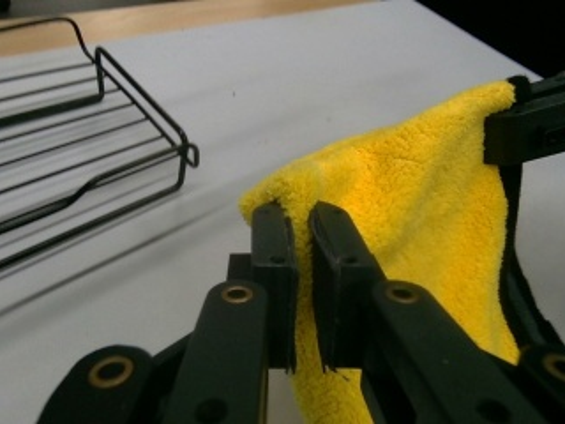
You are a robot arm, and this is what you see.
| viewer distance to the cloth at pixel <414, 204> (inches) | 5.4 |
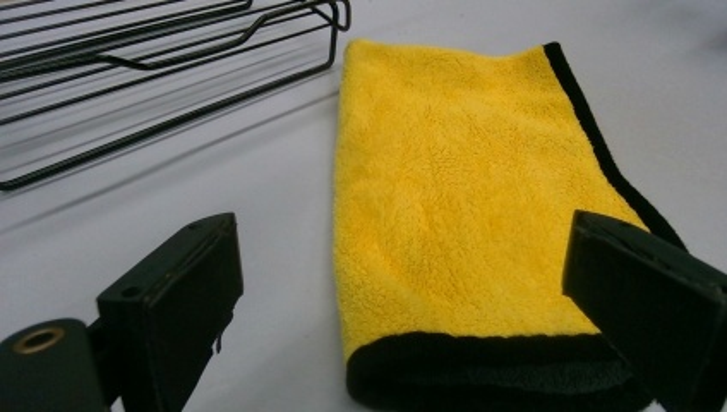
| viewer distance to the black hem at pixel <479, 351> (inches) | 5.0 |
